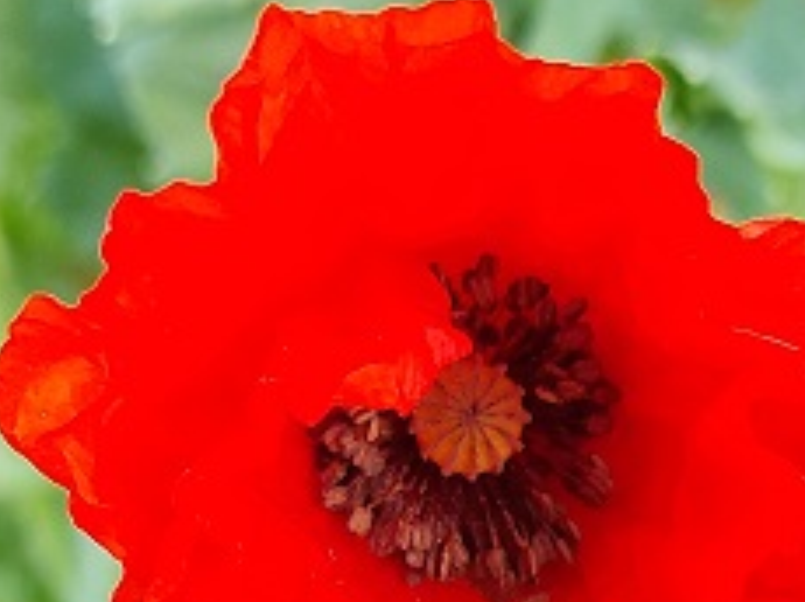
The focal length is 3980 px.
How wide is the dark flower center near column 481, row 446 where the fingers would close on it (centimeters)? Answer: ~2.4 cm
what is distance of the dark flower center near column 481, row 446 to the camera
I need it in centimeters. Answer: ~30.3 cm
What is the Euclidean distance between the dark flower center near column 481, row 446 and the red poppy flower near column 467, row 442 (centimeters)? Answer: ~0.1 cm
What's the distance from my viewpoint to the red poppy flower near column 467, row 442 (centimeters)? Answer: ~30.3 cm
